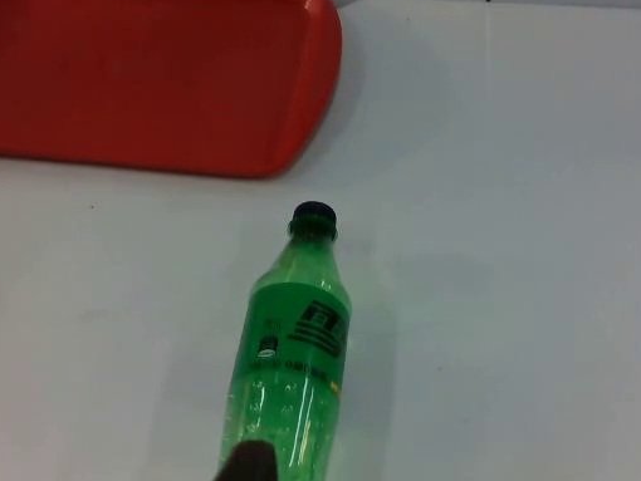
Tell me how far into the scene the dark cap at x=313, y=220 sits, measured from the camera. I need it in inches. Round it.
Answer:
19 inches
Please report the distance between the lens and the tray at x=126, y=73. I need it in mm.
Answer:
659 millimetres
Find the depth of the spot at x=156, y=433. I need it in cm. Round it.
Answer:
43 centimetres
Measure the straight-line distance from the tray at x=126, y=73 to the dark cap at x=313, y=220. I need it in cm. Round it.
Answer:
27 centimetres
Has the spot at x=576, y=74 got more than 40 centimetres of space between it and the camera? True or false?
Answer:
true
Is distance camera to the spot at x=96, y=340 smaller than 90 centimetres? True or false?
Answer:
true
